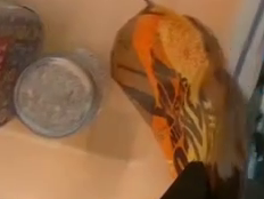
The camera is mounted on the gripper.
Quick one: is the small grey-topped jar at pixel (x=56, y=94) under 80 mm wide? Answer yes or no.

yes

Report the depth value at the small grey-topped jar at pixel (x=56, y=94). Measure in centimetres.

16.0 cm

